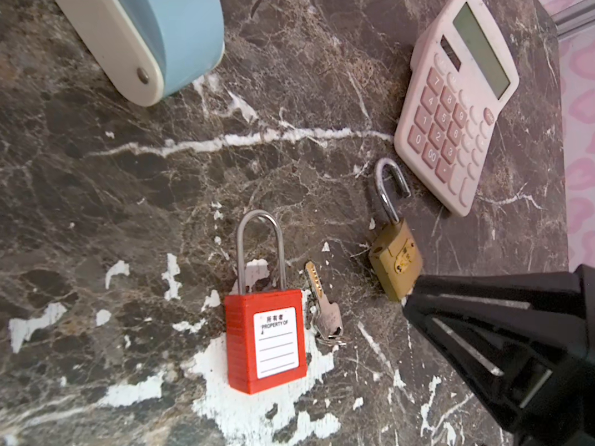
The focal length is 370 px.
what depth is point (172, 105) at
(Unit: inches) Roughly is fine. Answer in JSON. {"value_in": 7}
Verify: point (341, 399) has smaller depth from the camera than point (498, 90). Answer in JSON. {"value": true}
Looking at this photo, is point (30, 9) farther from the camera than point (475, 322)? Answer in JSON. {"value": false}
I'm trying to tell which is farther from the camera, point (462, 100) or point (98, 130). Answer in JSON. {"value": "point (462, 100)"}
